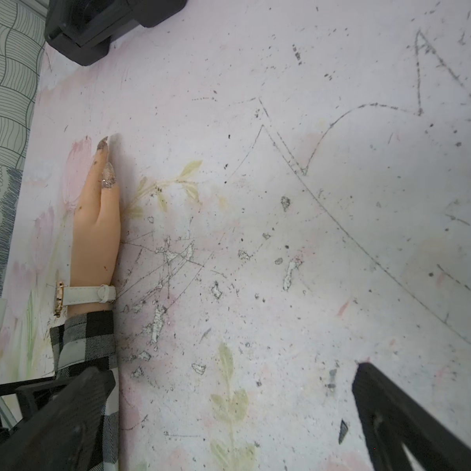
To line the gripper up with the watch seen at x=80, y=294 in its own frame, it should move 15 cm left and 9 cm down.
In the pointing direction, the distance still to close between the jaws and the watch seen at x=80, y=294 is 15 cm.
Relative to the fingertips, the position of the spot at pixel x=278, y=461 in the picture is lower.
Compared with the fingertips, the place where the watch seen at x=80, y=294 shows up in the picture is higher.
